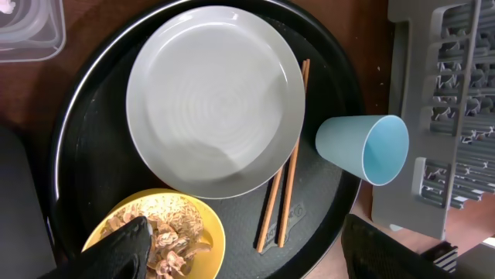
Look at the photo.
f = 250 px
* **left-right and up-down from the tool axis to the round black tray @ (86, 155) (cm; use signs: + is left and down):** 14.1, 3.5
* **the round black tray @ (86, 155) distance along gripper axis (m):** 0.119
